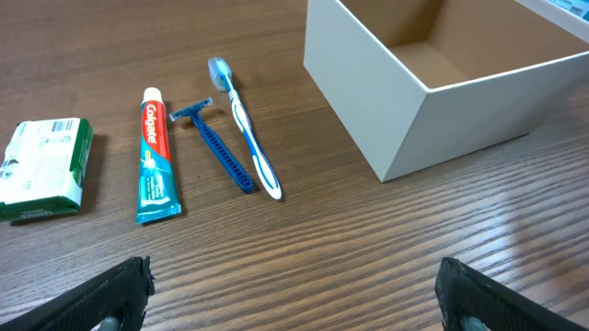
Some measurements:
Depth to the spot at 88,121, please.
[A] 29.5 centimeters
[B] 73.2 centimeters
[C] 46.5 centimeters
A
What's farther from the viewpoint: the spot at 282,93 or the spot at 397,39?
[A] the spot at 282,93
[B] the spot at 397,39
B
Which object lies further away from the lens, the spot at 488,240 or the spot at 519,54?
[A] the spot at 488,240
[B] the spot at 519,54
B
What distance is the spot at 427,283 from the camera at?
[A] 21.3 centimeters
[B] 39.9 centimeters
A
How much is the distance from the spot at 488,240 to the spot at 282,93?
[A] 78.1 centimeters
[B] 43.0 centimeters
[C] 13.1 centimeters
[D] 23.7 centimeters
D
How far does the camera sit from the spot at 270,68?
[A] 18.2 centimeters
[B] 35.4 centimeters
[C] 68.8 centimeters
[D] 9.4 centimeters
B
